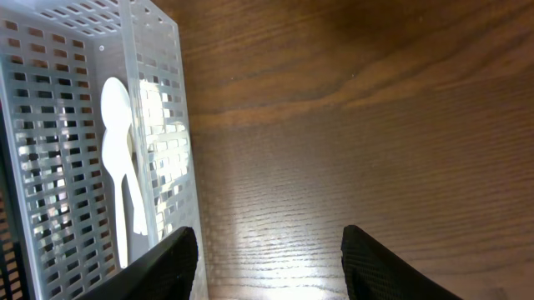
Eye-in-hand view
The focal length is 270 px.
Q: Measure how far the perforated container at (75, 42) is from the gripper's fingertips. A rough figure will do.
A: Around 0.31 metres
